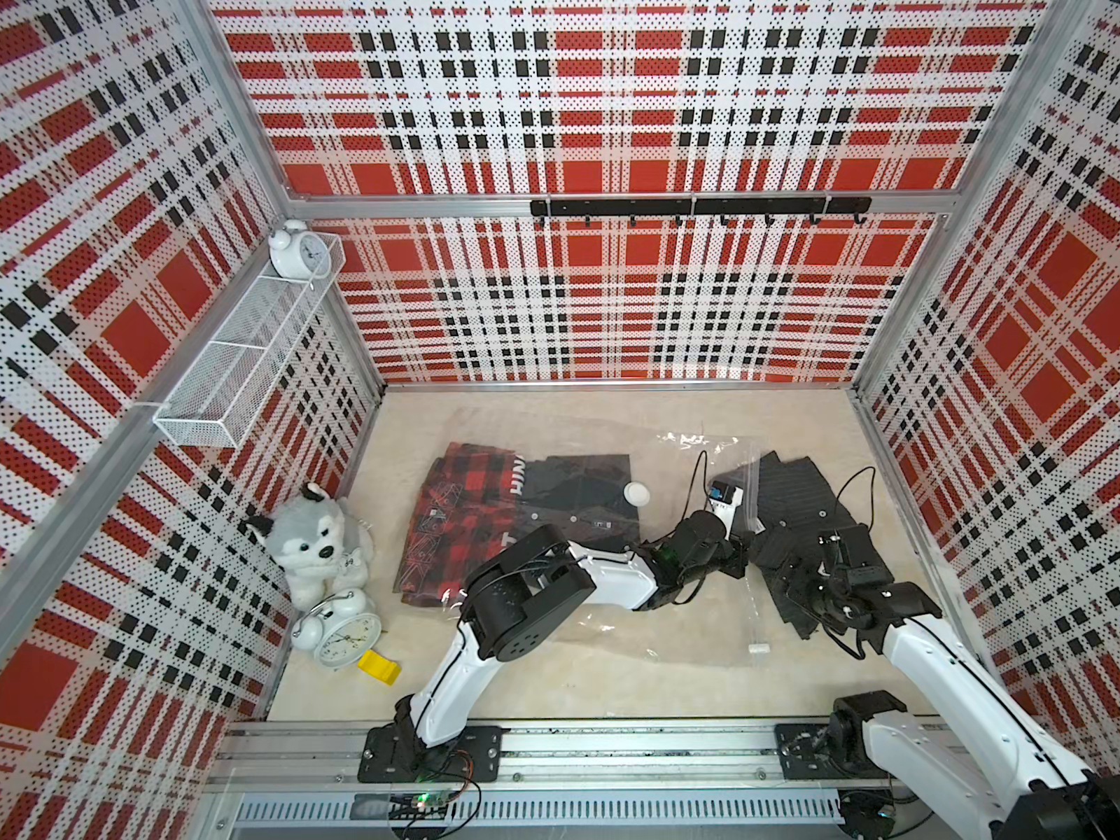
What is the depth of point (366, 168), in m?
0.879
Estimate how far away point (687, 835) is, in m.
0.692
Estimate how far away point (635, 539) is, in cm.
96.1
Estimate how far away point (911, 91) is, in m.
0.800
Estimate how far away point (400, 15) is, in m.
0.717
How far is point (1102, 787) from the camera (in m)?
0.402
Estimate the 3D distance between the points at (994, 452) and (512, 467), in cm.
86.7
